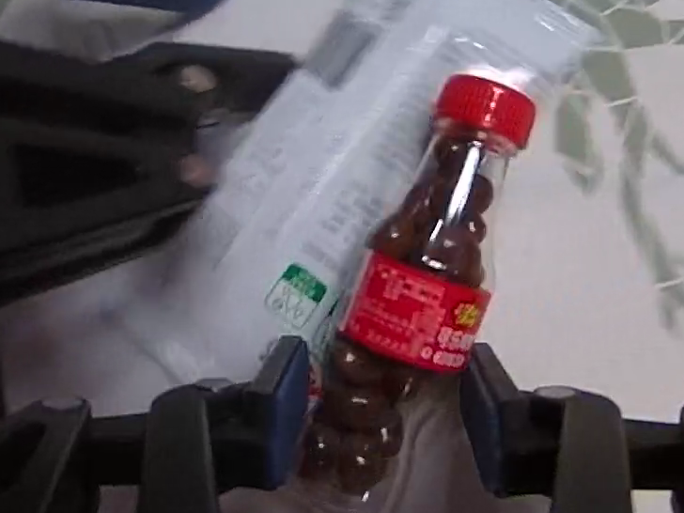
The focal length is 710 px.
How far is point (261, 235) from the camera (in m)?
0.176
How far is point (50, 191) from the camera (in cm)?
9.7
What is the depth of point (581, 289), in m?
0.168
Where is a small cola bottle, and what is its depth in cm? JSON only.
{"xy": [422, 293], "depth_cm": 13.1}
